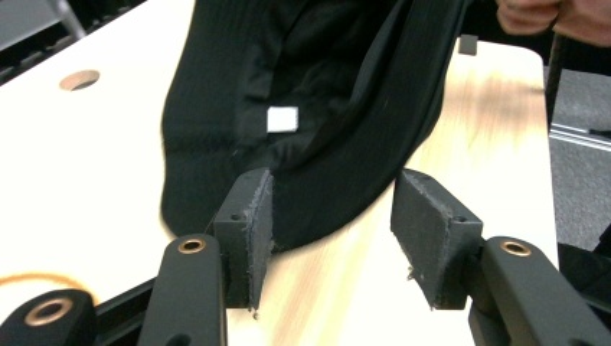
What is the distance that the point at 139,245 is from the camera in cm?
23.5

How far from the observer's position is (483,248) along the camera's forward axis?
0.230 ft

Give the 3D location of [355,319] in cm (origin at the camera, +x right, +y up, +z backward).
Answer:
(3.2, -9.3, -19.7)

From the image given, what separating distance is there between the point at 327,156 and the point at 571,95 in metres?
1.69

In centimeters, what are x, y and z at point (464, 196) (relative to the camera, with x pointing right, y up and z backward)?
(13.1, -2.0, -25.3)

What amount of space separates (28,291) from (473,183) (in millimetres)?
345

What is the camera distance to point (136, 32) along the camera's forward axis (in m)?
0.46

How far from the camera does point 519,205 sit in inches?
9.71

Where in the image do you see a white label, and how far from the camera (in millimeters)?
[283,120], 302 millimeters

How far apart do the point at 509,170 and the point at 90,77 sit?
47.4 centimetres

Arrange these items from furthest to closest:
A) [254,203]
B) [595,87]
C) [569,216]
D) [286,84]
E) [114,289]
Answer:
[595,87] > [569,216] > [286,84] > [114,289] > [254,203]

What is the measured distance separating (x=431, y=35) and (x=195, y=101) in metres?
0.21

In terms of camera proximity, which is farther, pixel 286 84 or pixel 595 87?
pixel 595 87

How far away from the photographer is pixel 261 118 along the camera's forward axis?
0.30 metres

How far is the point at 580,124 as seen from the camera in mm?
1285

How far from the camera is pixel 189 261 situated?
64mm

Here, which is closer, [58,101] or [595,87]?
[58,101]

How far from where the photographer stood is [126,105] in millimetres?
344
